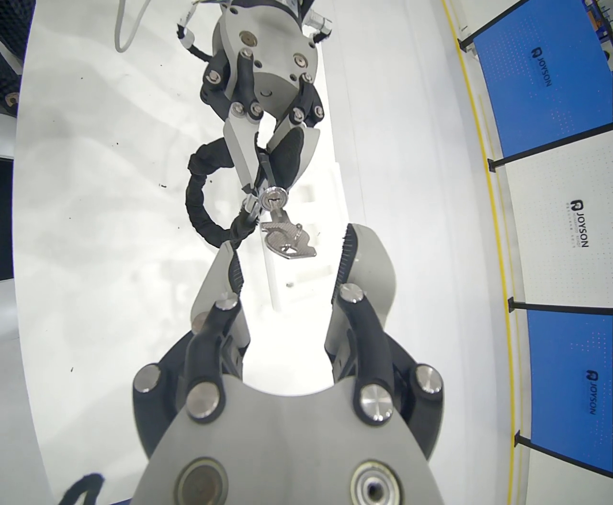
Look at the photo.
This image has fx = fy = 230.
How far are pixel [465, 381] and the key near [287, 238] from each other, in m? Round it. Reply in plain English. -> As the crow flies, pixel [465, 381] to the key near [287, 238] is 2.41 meters.
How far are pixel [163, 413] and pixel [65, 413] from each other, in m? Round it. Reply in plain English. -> As the crow flies, pixel [163, 413] to pixel [65, 413] is 0.46 meters.
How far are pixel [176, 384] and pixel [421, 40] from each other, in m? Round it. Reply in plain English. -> As the crow flies, pixel [176, 384] to pixel [421, 40] is 2.91 meters.
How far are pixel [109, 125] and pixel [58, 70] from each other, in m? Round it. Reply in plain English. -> As the crow flies, pixel [109, 125] to pixel [58, 70] is 0.12 meters.
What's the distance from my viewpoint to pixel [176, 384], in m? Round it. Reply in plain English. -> The distance from the camera to pixel [176, 384] is 0.07 meters.
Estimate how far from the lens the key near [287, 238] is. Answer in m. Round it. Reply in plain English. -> Measured from the camera, the key near [287, 238] is 0.14 meters away.
